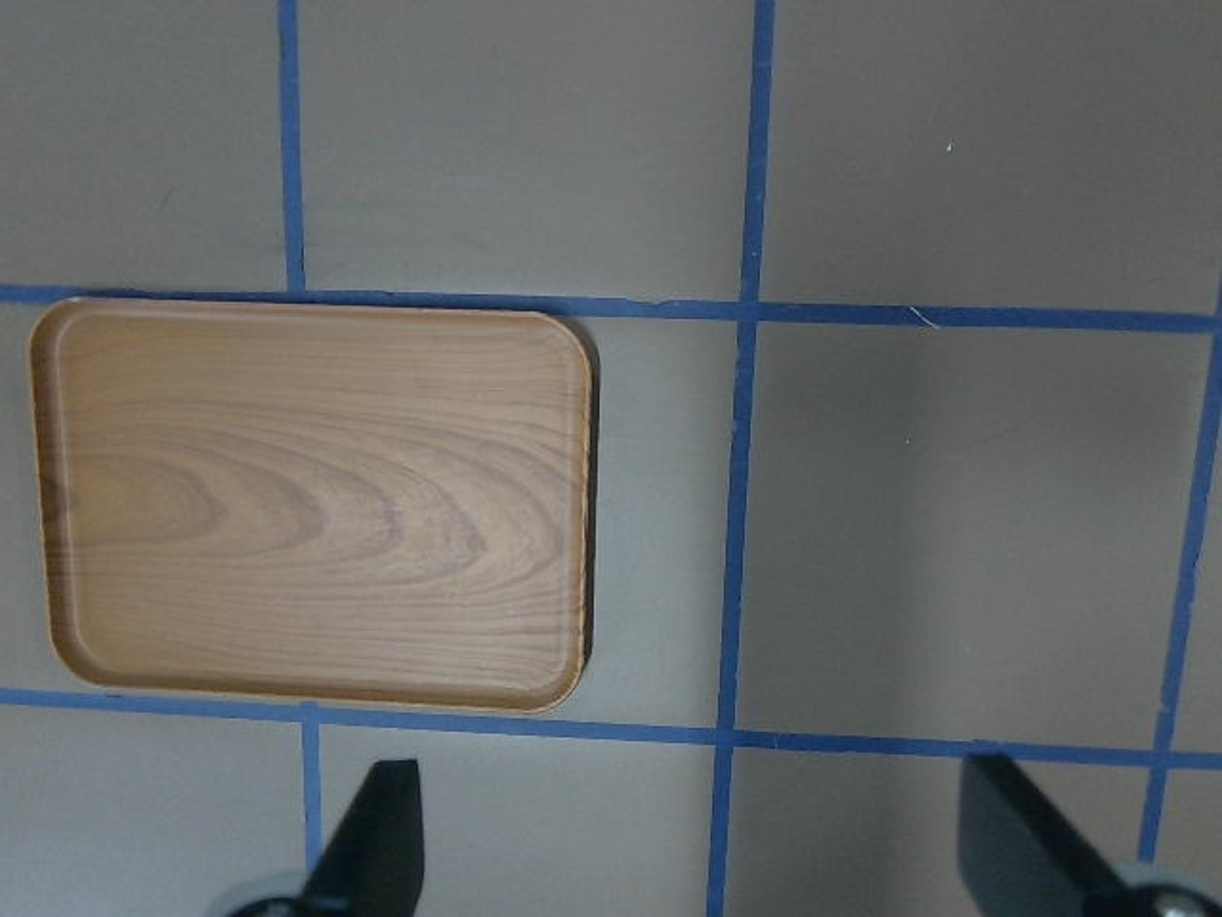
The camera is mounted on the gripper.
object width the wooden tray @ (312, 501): 31.1 cm
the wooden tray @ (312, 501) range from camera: 49.2 cm
